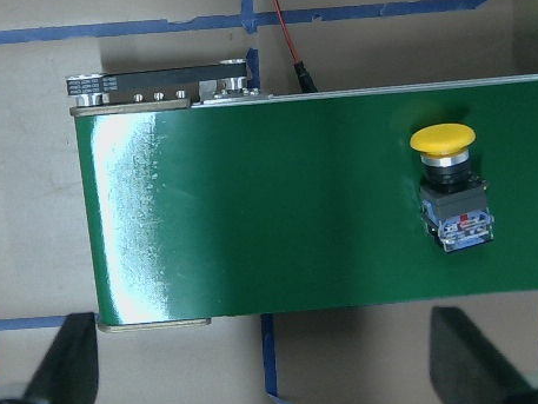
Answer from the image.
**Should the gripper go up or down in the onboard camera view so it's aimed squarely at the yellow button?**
up

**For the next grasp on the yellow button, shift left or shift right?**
right

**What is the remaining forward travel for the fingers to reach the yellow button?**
0.193 meters

